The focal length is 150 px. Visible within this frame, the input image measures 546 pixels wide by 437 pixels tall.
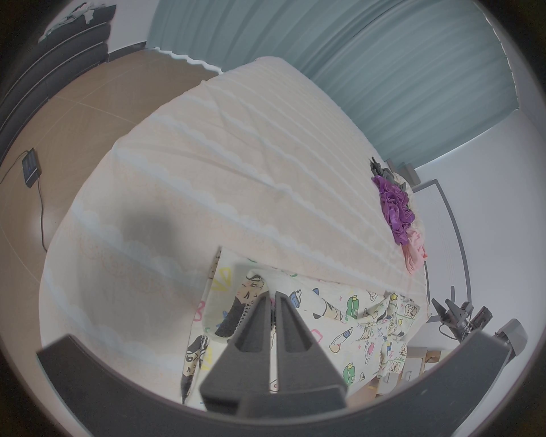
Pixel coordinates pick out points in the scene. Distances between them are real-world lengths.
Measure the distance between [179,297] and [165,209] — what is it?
8.1 cm

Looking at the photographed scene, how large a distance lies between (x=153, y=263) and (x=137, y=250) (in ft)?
0.057

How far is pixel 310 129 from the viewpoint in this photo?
0.361 m

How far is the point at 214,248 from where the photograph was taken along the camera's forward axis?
137mm

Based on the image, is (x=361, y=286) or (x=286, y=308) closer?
(x=286, y=308)

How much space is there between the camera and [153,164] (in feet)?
0.412

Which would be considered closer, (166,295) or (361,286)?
(166,295)

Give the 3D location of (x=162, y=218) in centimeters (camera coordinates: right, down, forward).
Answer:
(-10.1, 0.0, 11.7)

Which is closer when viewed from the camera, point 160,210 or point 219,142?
point 160,210

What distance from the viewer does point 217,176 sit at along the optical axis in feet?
0.539

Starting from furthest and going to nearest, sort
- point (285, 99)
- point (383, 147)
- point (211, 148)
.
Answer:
point (383, 147) > point (285, 99) > point (211, 148)

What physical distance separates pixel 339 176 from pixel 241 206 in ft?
0.938

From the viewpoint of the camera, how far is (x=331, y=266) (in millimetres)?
218

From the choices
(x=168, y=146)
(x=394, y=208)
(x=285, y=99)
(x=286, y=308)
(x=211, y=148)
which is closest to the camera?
(x=286, y=308)

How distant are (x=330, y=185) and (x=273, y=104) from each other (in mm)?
242

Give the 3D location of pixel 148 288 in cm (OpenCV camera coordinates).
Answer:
(-10.1, 5.7, 9.1)

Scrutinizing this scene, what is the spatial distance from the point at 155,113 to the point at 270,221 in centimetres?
22.3

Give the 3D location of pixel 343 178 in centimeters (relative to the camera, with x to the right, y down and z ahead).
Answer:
(18.8, -10.6, 35.7)

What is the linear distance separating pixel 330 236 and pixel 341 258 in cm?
4.6

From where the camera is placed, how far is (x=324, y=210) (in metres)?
0.257

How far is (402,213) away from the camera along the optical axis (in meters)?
0.506

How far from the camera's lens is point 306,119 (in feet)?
1.226

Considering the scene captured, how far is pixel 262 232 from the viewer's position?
0.172m
